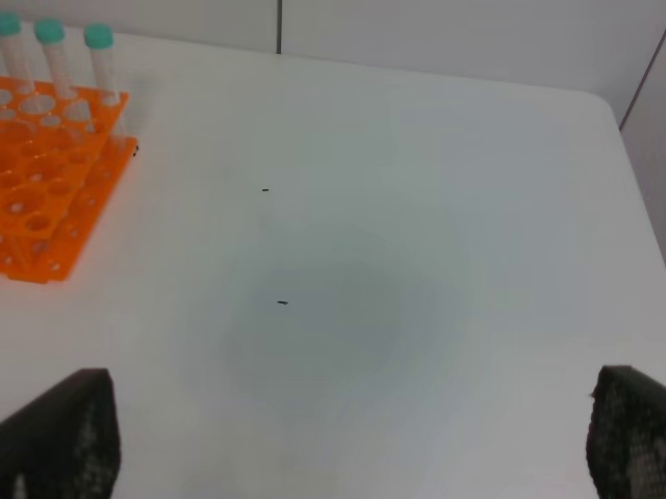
Of the point at [557, 113] and the point at [591, 273], the camera is closer to the point at [591, 273].
Of the point at [13, 25] and the point at [646, 93], the camera is closer to the point at [13, 25].
Of the point at [607, 123] and the point at [20, 145], the camera is closer to the point at [20, 145].
The real-world distance between the point at [557, 113] and the point at [20, 145] is approximately twenty inches.
Measured point to point, the point at [591, 273] and the point at [13, 25] are nineteen inches apart.
